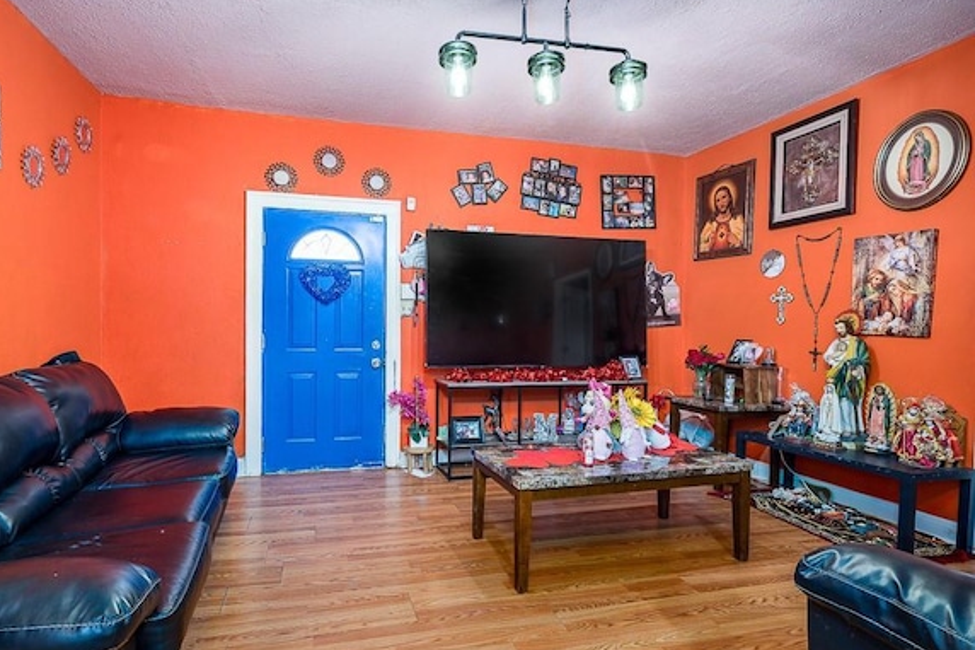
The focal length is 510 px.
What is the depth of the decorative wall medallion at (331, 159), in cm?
390.2
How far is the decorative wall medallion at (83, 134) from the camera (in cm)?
326.4
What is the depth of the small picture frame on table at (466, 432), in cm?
400.8
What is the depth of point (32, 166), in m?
2.686
